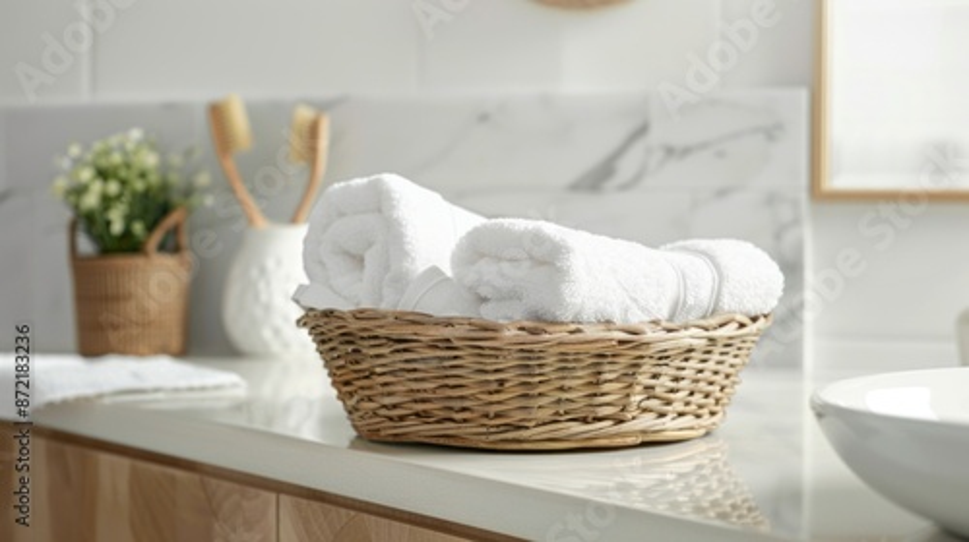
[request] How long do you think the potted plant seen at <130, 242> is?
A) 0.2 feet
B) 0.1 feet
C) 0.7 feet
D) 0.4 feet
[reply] C
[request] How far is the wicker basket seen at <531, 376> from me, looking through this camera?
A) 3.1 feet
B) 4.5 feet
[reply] B
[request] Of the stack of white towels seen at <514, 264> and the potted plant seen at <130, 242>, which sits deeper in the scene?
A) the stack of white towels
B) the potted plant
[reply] B
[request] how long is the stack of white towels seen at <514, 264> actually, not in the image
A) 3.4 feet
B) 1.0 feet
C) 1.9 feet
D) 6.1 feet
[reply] B
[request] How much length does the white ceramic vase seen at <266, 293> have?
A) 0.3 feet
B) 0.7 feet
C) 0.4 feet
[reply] C
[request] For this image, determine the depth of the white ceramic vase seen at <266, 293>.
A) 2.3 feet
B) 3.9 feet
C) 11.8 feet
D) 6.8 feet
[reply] D
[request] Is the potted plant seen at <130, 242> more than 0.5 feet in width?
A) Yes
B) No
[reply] B
